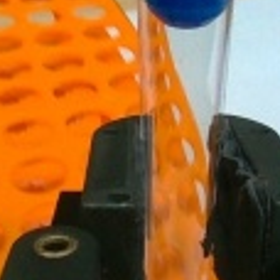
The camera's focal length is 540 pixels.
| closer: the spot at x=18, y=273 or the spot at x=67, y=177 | The spot at x=18, y=273. |
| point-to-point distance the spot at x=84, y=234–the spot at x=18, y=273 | 1.2 centimetres. |
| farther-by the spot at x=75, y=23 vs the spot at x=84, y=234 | 18.1 centimetres. |
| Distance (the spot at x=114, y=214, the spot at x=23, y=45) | 17.4 centimetres. |
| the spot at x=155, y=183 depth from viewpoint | 8.2 centimetres. |
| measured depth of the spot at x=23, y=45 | 23.6 centimetres. |
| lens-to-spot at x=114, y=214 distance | 7.7 centimetres. |
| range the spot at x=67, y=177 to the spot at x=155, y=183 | 9.3 centimetres. |
